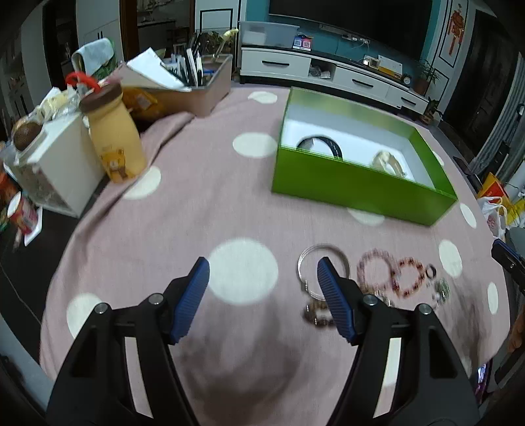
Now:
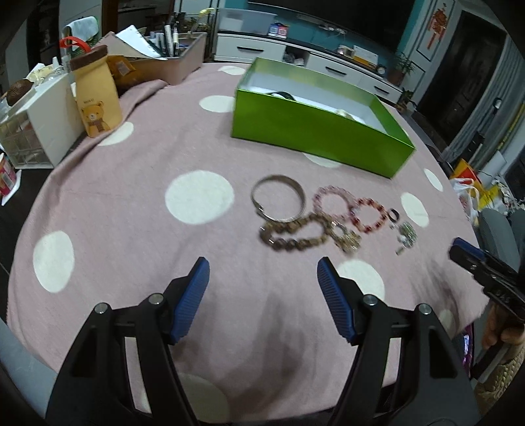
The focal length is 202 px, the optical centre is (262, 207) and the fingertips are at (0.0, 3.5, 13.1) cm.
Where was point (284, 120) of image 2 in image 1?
[329, 179]
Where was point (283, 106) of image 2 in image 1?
[328, 166]
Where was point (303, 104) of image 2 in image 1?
[348, 163]
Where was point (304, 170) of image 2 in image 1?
[348, 232]
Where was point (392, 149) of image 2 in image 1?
[437, 202]
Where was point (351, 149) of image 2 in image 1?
[395, 203]
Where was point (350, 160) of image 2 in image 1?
[393, 212]
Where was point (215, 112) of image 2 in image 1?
[250, 157]
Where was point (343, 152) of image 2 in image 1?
[386, 205]
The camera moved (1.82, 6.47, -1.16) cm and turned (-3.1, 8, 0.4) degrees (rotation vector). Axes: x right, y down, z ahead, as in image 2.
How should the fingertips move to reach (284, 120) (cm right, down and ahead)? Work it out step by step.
In image 1: (329, 179)
Lens distortion: too large to triangulate
Estimated depth ≈ 23.6 cm
Right of the camera ≈ 2.7 cm
Down from the camera ≈ -10.9 cm
Offset = (right, down, depth) - fingertips = (2.7, -10.9, 23.6) - (0.0, 3.5, 13.1) = (2.7, -14.4, 10.5) cm
Between the fingers? no
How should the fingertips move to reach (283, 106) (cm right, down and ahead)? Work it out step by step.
In image 1: (328, 166)
Lens distortion: too large to triangulate
Estimated depth ≈ 21.9 cm
Right of the camera ≈ 2.5 cm
Down from the camera ≈ -12.0 cm
Offset = (right, down, depth) - fingertips = (2.5, -12.0, 21.9) - (0.0, 3.5, 13.1) = (2.5, -15.5, 8.8) cm
Between the fingers? no
